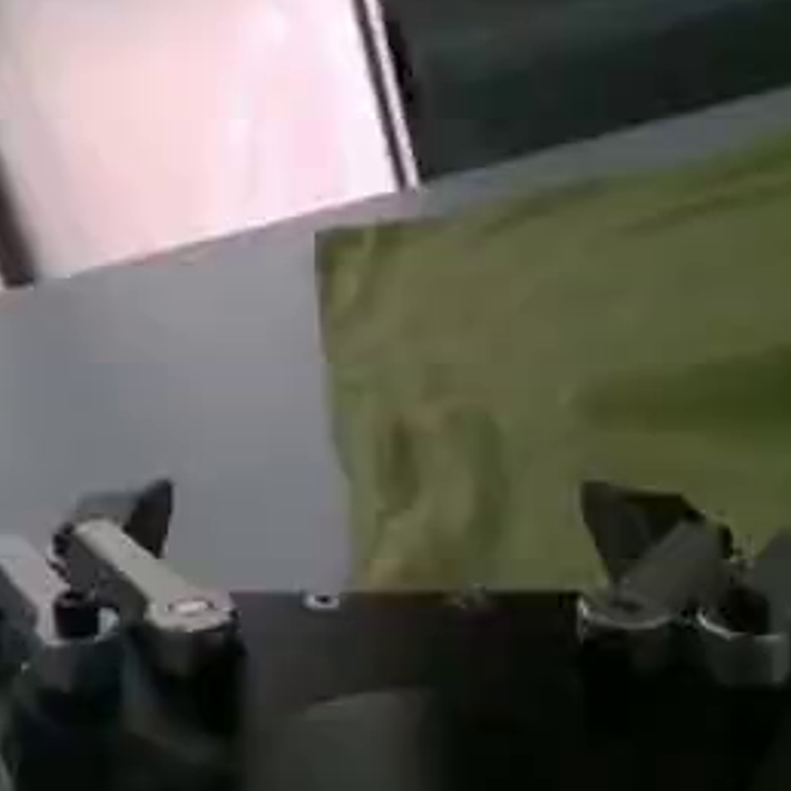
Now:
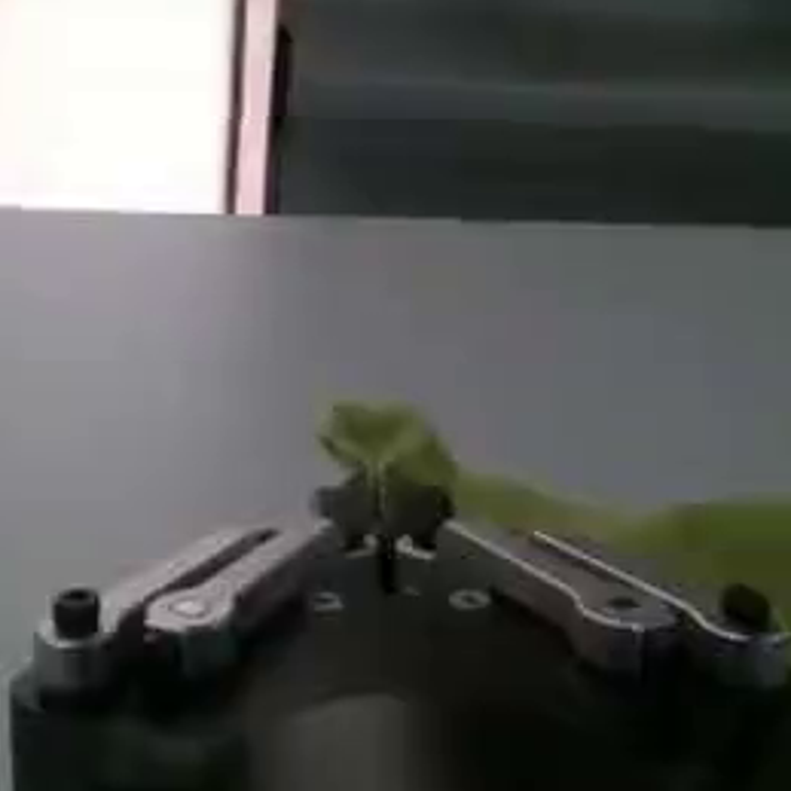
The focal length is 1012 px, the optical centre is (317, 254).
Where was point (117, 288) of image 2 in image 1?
[248, 306]
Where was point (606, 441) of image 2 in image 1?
[760, 332]
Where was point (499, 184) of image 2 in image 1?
[677, 99]
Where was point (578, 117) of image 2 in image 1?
[730, 4]
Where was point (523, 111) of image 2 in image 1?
[668, 16]
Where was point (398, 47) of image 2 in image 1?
out of view
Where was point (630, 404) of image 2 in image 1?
[786, 286]
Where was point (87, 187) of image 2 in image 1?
[274, 220]
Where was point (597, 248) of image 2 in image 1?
[737, 133]
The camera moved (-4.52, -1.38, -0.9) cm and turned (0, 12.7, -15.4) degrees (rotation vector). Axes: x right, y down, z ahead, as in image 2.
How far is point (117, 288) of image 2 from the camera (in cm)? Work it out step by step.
In image 1: (248, 306)
Lens distortion: small
Without the rotation = (248, 306) rotated by (0, -12.7, 15.4) degrees = (6, 256)
Shift in x = 6 - 117 = -111 px
Pixels from centre = 6 - 317 = -311 px
Depth = (focal length * move right - pixels from centre * move ahead) / shift = (1012 * (-4.52) - (-311) * (-0.9)) / (-111) = (-4574.24 - 279.9) / (-111) = -4854.14 / (-111) = 43.7 cm
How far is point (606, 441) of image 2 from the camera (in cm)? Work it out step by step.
In image 1: (760, 332)
Lens distortion: small
Without the rotation = (760, 332) rotated by (0, -12.7, 15.4) degrees = (482, 406)
Shift in x = 482 - 606 = -124 px
Pixels from centre = 482 - 317 = 165 px
Depth = (focal length * move right - pixels from centre * move ahead) / shift = (1012 * (-4.52) - 165 * (-0.9)) / (-124) = (-4574.24 - (-148.5)) / (-124) = -4425.74 / (-124) = 35.7 cm
